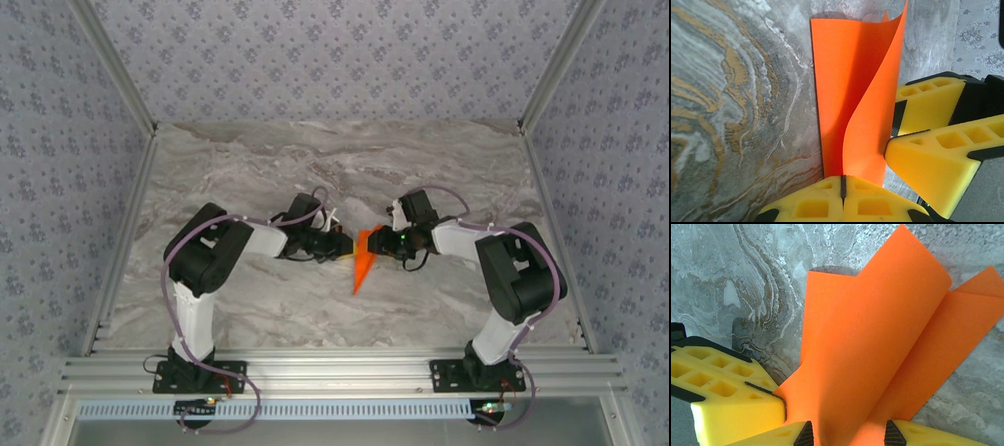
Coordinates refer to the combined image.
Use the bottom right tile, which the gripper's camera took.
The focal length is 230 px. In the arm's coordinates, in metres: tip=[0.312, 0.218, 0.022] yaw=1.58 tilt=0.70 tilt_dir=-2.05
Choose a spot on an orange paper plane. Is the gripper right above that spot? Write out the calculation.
Orange paper plane: at (882, 350)
Going straight down, the gripper lands at: (857, 425)
Error right in the image ≈ 0.011 m
Error up in the image ≈ 0.034 m
Image right, in the arm's axes = (cos(yaw), sin(yaw)) = (cos(1.58), sin(1.58)) = (-0.009, 1.000)
Image up, in the arm's axes = (-sin(yaw), cos(yaw)) = (-1.000, -0.009)
Move = error right × image right + error up × image up = 0.011 × (-0.009, 1.000) + 0.034 × (-1.000, -0.009) = (-0.034, 0.011) m
New position = tip + move = (0.312, 0.218) + (-0.034, 0.011) = (0.278, 0.229) m
Distance to move = √((-0.034)² + 0.011²) = 0.036 m
Lined up (within 0.02 m)? 0.036 ≥ 0.02, so no
